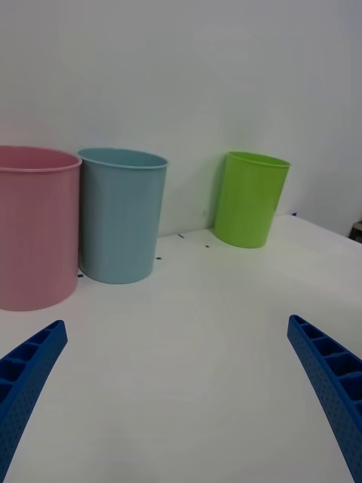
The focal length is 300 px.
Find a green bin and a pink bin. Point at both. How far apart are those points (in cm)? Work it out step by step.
Green bin: pixel (248, 200), depth ≈ 73.6 cm
Pink bin: pixel (35, 226), depth ≈ 40.7 cm
Offset in the image plane ≈ 37.9 cm
Depth offset = 73.6 − 40.7 = 32.9 cm
Distance = √(offset in the image plane² + depth offset²) = √(37.9² + 32.9²) = 50.2 cm
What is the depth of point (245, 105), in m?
0.744
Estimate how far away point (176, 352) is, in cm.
42.7
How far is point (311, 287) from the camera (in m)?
0.649
